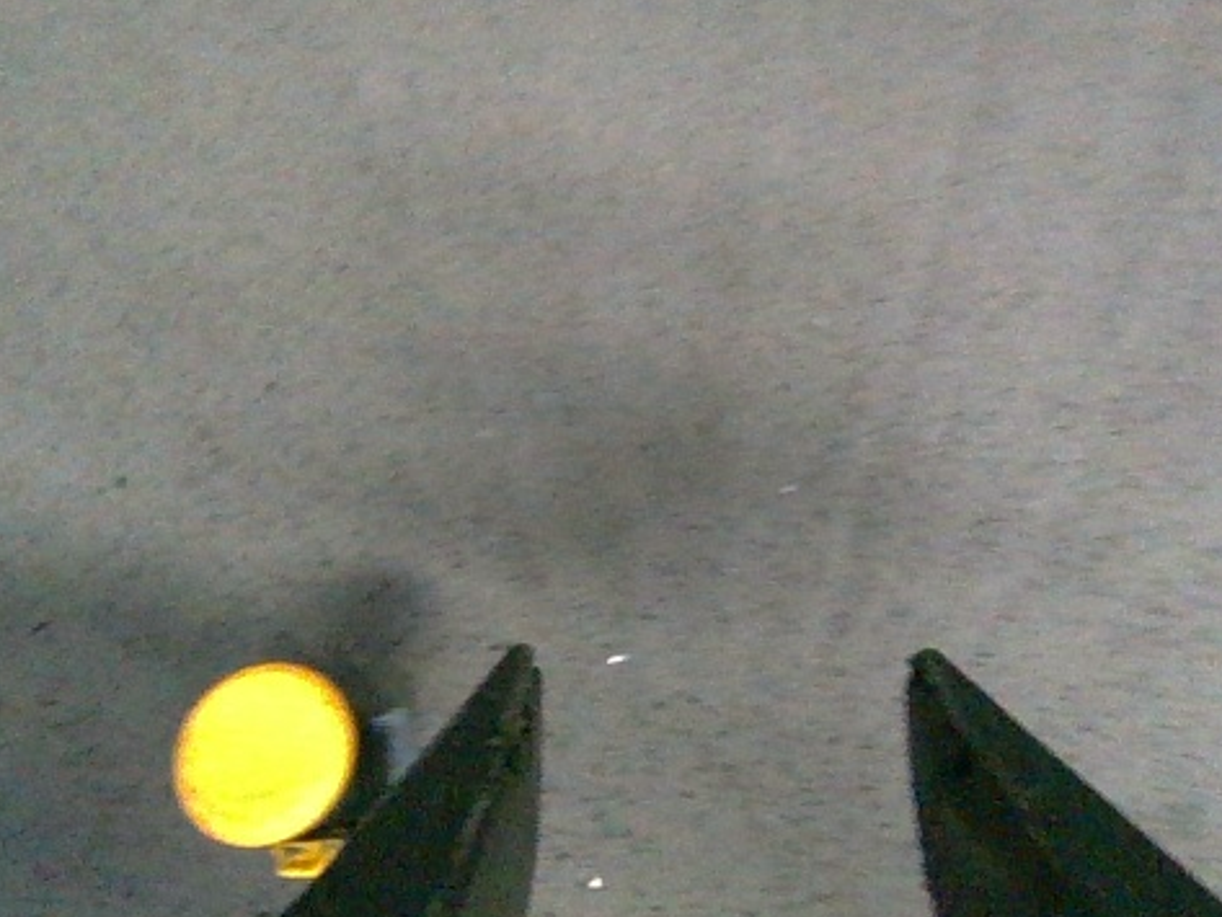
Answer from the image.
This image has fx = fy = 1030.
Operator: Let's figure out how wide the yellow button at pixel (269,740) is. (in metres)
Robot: 0.039 metres.
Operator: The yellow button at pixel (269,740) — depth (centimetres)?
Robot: 21.7 centimetres.
